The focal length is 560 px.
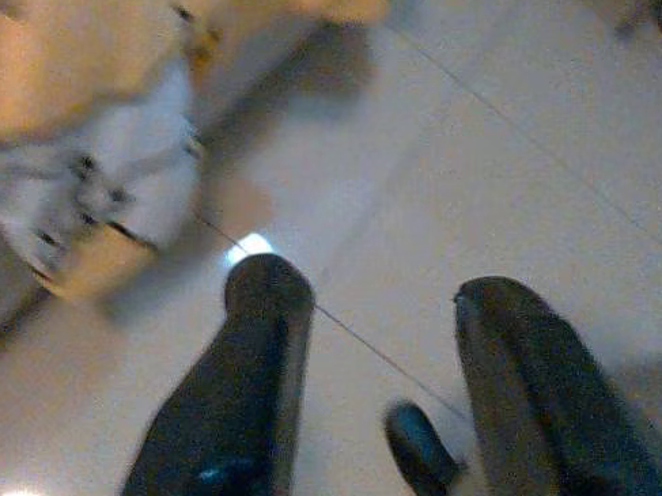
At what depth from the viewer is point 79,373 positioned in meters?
0.635

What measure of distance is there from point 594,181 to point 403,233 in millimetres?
413

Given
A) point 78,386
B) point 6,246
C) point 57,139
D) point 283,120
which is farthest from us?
point 283,120

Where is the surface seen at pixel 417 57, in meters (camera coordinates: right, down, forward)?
(0.154, -0.337, 0.982)

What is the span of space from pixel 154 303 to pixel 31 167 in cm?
34.4

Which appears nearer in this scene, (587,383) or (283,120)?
(587,383)

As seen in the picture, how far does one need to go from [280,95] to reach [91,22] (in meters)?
0.585

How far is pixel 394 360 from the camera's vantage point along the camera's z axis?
76.6cm

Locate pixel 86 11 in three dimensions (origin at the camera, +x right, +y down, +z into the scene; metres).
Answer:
(-0.130, -0.126, 0.295)

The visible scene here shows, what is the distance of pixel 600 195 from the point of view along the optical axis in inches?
39.28

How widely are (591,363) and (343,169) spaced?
799 mm

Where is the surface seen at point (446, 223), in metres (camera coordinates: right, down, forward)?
(0.183, -0.038, 0.880)

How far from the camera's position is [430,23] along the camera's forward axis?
102.2 centimetres

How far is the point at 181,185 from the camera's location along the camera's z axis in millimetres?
464

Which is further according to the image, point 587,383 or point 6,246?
point 6,246

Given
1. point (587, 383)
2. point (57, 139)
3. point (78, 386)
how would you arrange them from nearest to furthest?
point (587, 383)
point (57, 139)
point (78, 386)

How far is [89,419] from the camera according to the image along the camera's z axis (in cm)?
62.3

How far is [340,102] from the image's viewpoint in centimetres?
90.3

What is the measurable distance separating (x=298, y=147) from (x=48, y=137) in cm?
52.3

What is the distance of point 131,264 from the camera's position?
19.25 inches

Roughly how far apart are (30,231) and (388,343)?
489 millimetres

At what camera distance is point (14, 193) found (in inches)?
15.19

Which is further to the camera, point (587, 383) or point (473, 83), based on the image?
point (473, 83)
